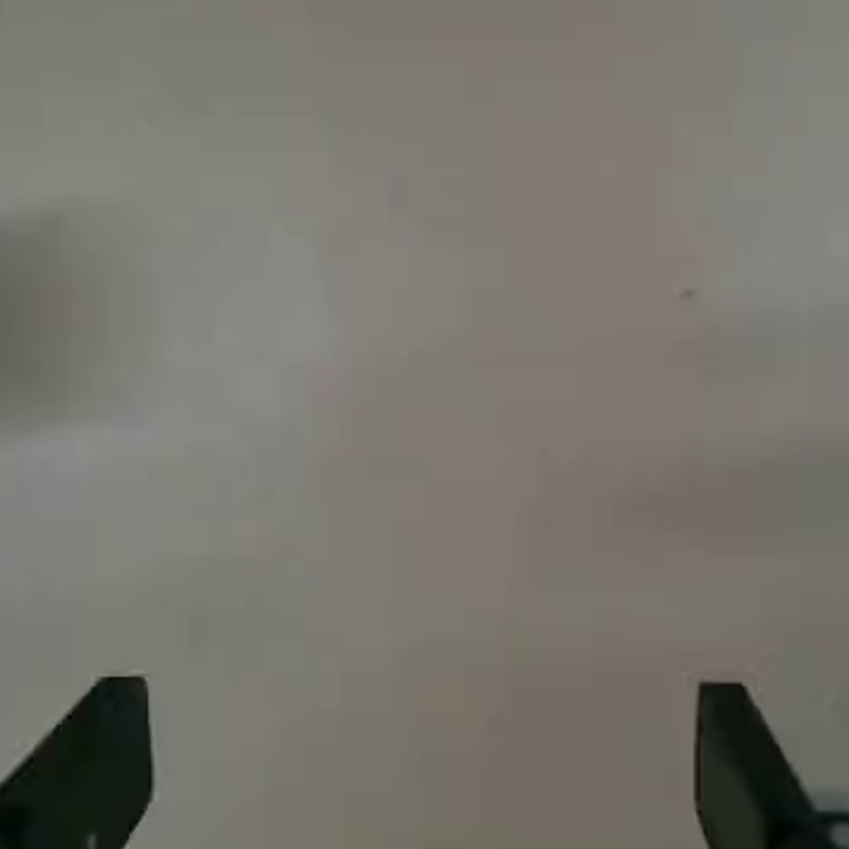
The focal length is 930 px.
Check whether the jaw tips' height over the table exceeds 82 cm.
nope
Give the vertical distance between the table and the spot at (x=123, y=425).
It's 0.0 cm up.
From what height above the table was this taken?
It's 48.7 cm up.
